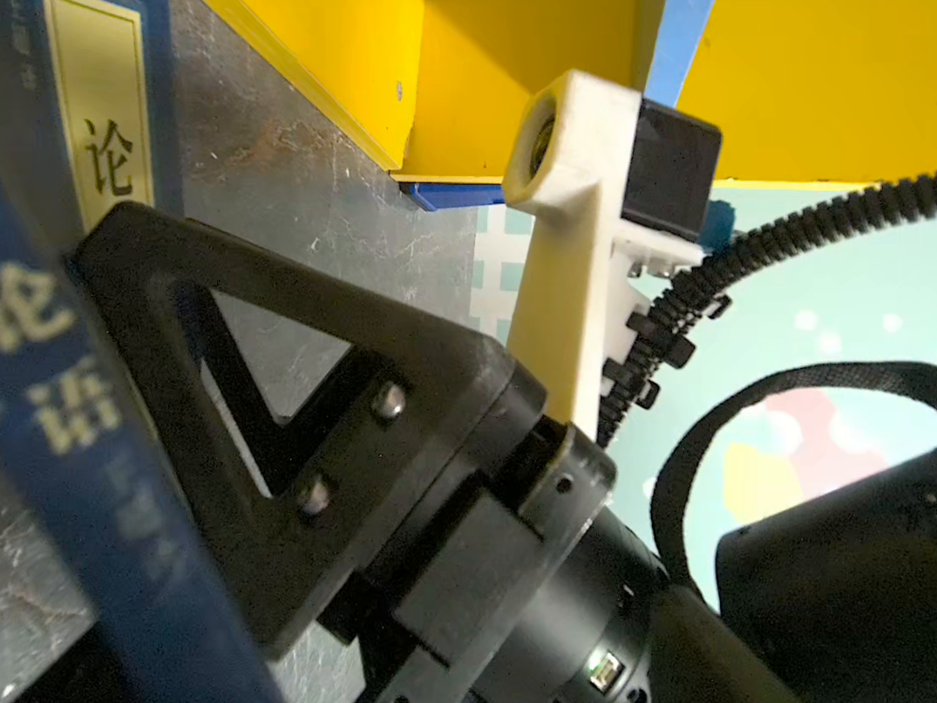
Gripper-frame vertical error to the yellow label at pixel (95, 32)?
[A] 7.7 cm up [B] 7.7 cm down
A
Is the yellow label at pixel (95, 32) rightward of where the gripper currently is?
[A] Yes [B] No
B
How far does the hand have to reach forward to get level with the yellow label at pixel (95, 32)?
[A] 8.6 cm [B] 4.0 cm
A
